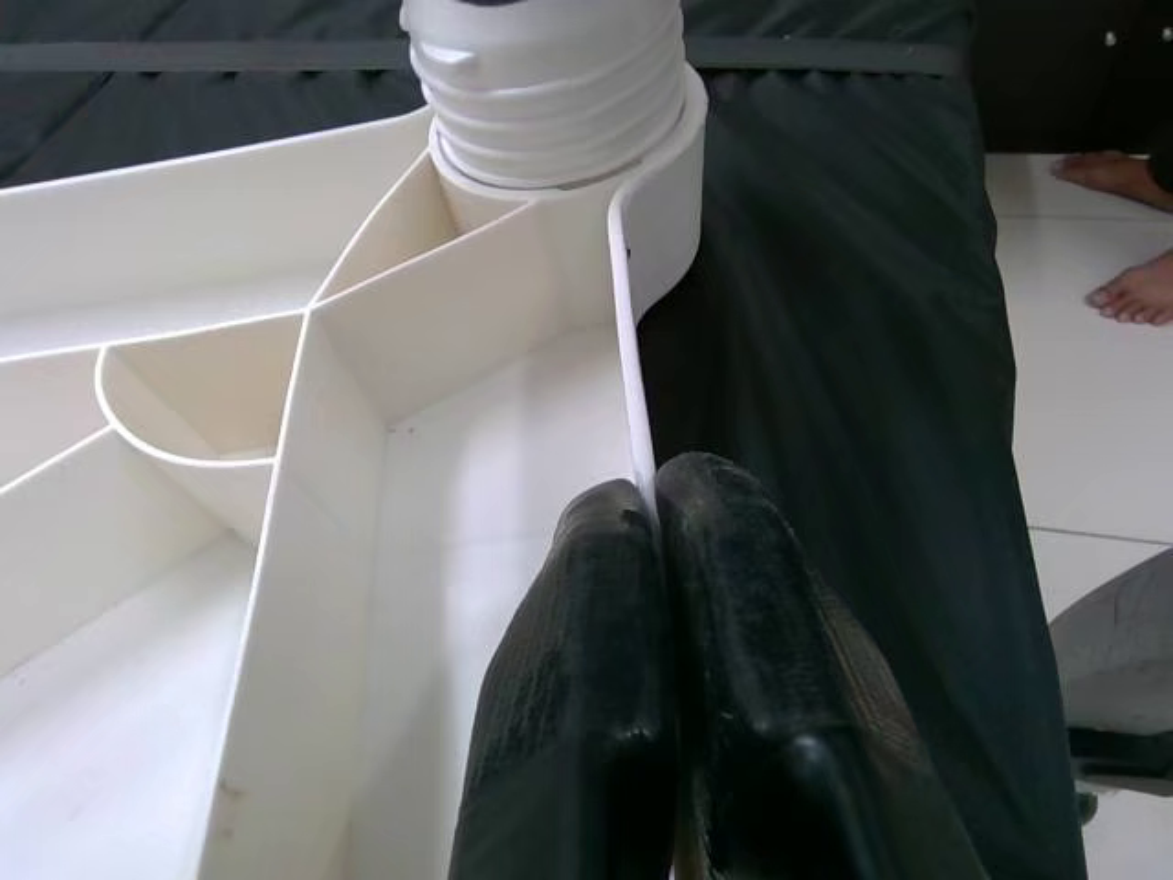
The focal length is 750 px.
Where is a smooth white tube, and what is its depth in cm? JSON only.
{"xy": [552, 92], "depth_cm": 14.1}
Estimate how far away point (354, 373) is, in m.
0.169
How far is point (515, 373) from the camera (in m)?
0.178
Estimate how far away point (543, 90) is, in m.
0.141
